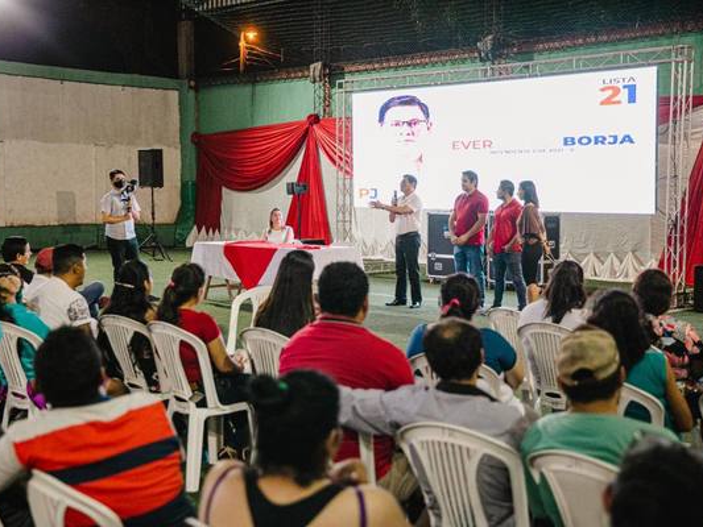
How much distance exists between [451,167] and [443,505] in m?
9.04

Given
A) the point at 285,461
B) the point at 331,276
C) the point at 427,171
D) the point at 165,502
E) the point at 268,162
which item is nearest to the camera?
the point at 285,461

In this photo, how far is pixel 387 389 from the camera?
8.92 ft

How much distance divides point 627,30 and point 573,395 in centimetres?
987

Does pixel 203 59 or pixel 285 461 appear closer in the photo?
pixel 285 461

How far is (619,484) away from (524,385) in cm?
345

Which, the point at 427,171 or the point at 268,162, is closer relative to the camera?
the point at 427,171

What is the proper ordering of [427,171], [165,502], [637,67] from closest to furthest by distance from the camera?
[165,502]
[637,67]
[427,171]

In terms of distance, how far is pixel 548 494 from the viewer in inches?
82.9

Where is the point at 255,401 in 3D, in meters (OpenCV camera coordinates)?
(-0.19, 0.27, 1.64)

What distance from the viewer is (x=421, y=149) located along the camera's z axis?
37.2 ft

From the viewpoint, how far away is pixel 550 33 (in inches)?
458

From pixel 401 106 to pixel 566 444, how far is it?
31.9 feet

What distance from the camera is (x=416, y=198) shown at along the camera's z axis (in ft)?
29.4

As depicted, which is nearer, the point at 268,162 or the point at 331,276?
the point at 331,276

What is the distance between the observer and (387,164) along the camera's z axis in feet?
38.3

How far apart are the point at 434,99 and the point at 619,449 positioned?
949cm

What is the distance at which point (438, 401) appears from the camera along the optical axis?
2.37 m

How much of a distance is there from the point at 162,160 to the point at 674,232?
407 inches

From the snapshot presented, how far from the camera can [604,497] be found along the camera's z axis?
1.45 metres

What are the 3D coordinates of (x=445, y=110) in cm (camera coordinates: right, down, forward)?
(124, -204, 1103)

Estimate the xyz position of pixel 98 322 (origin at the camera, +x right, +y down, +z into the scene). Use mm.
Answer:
(-1304, 302, 4289)

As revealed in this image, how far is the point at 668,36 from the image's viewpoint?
1065 cm
